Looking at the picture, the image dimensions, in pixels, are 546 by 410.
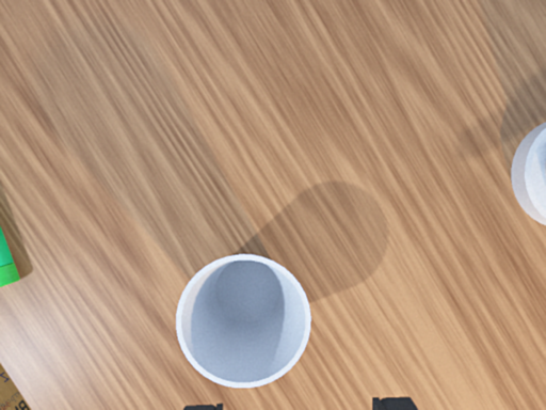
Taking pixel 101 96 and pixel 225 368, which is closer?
pixel 225 368

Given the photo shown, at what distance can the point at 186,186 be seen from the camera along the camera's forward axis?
323mm

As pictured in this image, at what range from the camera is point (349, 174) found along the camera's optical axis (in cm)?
32.8

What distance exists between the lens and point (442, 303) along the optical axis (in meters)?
0.334

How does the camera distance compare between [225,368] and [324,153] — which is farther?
[324,153]

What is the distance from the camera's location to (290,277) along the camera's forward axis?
0.809ft

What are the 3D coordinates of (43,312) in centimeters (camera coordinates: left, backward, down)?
(18.1, -32.3, 8.5)

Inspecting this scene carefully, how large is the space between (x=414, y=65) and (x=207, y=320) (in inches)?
9.97

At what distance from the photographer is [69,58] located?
12.48 inches

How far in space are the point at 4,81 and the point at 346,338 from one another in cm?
33.6

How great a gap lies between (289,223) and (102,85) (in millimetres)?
181

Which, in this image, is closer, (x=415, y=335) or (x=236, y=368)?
(x=236, y=368)

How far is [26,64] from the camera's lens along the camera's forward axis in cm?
31.6

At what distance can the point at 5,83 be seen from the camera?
0.316m

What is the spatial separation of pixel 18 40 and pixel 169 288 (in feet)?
0.737

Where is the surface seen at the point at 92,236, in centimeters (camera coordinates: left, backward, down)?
(14.2, -32.2, 2.5)

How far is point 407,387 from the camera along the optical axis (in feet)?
1.100
